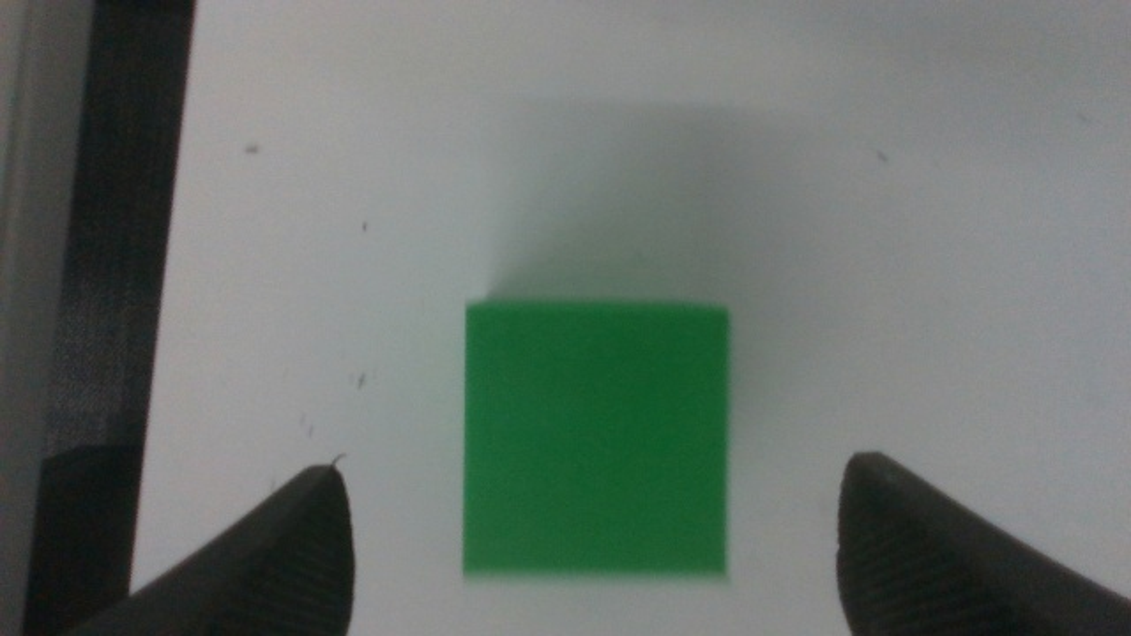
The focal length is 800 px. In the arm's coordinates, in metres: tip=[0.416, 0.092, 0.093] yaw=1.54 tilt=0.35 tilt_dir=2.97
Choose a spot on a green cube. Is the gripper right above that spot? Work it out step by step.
Green cube: at (594, 451)
Where the gripper would land: (585, 467)
Offset right in the image ≈ 0.002 m
Offset up in the image ≈ 0.003 m
Image right, in the arm's axes = (cos(yaw), sin(yaw)) = (cos(1.54), sin(1.54)) = (0.031, 1.000)
Image up, in the arm's axes = (-sin(yaw), cos(yaw)) = (-1.000, 0.031)
Move = offset right × image right + offset up × image up = 0.002 × (0.031, 1.000) + 0.003 × (-1.000, 0.031) = (-0.003, 0.002) m
Goal = tip + move = (0.416, 0.092) + (-0.003, 0.002) = (0.413, 0.094) m
Length of the move = √((-0.003)² + 0.002²) = 0.004 m
Lined up (within 0.02 m)? 0.004 < 0.02, so yes
